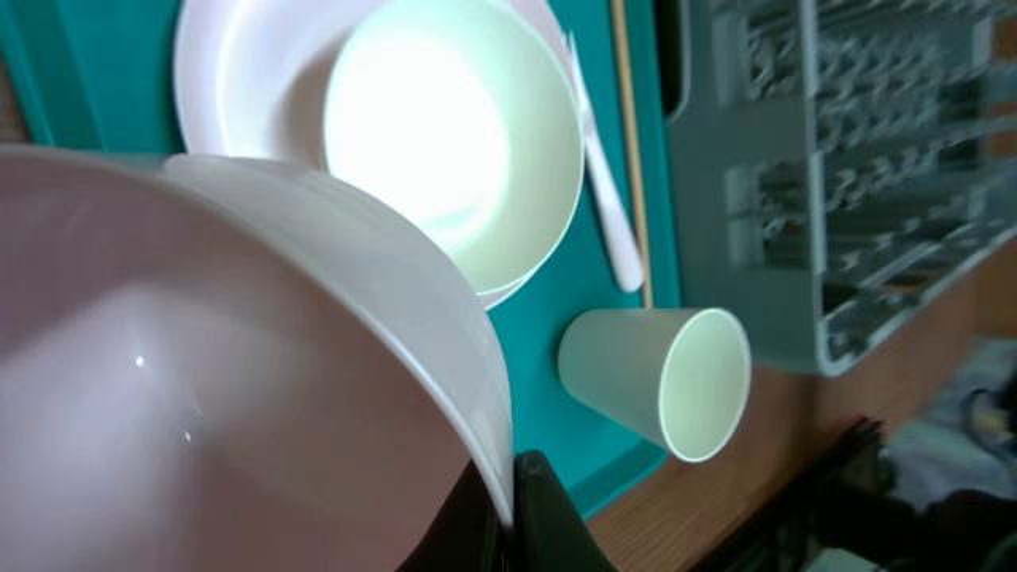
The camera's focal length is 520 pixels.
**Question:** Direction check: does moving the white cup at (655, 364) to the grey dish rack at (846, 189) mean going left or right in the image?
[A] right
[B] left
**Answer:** [A]

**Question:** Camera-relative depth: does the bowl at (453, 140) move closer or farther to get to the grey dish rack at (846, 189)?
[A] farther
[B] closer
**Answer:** [A]

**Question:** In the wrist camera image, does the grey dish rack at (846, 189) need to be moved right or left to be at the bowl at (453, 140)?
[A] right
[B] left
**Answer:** [B]

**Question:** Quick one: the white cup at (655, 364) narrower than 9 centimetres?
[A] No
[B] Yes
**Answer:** [B]

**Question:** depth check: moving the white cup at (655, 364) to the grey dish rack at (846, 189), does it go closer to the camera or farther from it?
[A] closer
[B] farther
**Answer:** [B]

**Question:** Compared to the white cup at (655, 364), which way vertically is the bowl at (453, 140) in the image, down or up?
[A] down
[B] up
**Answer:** [B]

